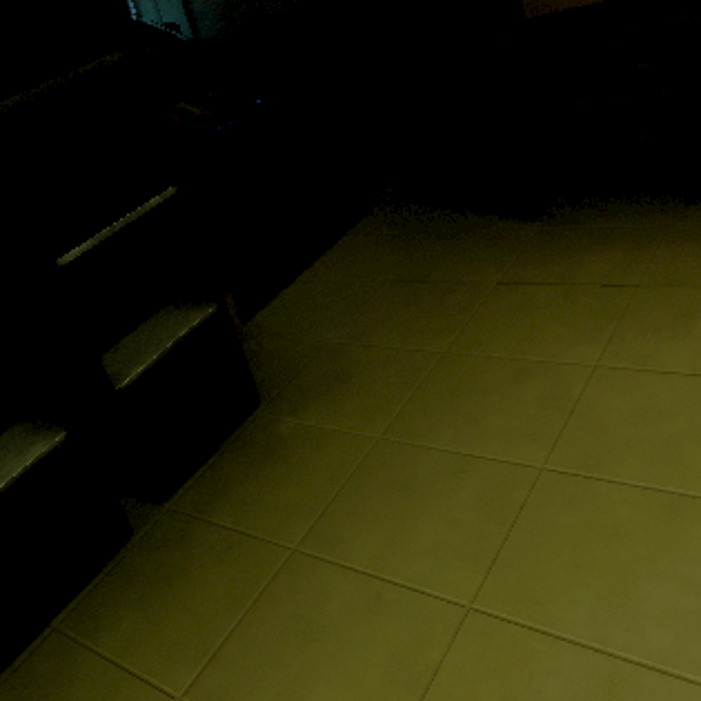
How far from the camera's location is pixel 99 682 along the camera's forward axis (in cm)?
169

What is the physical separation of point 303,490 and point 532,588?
72 centimetres

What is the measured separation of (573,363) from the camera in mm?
2417

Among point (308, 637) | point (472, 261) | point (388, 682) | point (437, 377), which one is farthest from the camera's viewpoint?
point (472, 261)

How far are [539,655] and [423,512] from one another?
1.65ft

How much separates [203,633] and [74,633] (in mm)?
392

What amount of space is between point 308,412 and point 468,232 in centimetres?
142

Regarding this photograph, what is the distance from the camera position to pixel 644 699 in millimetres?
1444

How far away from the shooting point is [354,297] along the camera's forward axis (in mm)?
3193

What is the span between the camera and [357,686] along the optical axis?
5.13ft

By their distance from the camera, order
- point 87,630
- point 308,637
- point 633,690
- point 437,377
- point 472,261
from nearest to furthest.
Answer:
point 633,690
point 308,637
point 87,630
point 437,377
point 472,261

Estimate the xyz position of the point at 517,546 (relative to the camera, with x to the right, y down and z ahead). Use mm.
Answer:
(390, 482, 1820)

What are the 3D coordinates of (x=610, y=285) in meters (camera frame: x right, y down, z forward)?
(0.91, -0.23, 2.78)

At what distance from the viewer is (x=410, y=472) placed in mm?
2126

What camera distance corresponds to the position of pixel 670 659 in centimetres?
151

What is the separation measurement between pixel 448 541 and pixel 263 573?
0.49 m

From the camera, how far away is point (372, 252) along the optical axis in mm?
3562

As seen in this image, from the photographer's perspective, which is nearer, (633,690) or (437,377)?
(633,690)

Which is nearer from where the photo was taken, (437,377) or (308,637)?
(308,637)

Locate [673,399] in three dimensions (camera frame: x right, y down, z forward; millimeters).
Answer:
(876, 142, 2172)

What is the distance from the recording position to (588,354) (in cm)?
244

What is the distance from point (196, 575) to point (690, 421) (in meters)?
1.40

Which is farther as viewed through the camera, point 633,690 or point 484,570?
point 484,570
